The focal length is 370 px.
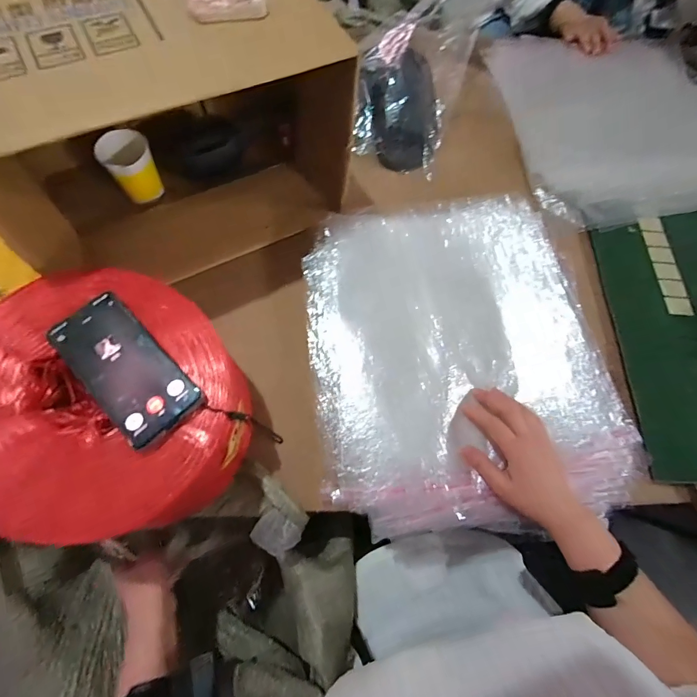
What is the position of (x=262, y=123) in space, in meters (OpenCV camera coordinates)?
(-0.141, -0.370, 0.615)

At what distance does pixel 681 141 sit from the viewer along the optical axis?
754 mm

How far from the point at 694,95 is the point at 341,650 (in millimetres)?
1137

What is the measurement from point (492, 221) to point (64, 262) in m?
0.611

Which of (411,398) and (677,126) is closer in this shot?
(411,398)

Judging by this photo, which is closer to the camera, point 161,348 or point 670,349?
point 161,348

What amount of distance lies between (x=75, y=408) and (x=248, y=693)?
0.384 metres

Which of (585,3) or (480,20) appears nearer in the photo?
(585,3)

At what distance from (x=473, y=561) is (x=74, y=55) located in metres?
0.796

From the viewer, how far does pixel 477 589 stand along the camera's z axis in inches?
21.83

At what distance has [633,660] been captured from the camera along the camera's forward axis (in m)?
0.370

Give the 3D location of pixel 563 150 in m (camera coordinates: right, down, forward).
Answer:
(0.460, -0.422, 0.799)

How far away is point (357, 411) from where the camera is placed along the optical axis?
0.464 m

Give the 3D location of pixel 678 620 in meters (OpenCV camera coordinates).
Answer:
(0.334, 0.275, 0.379)

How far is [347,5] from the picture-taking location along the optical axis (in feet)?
2.820

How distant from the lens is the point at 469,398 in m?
0.493

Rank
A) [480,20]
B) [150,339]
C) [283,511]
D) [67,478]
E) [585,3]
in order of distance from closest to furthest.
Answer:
[67,478] < [150,339] < [283,511] < [585,3] < [480,20]

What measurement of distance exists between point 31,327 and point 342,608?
0.480 meters

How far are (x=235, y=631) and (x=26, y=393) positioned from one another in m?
0.441

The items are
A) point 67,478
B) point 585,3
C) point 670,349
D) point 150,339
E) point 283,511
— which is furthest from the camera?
point 585,3

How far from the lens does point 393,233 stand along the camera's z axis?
55.3 centimetres

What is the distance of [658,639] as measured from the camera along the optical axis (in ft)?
1.230

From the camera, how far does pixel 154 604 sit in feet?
1.440
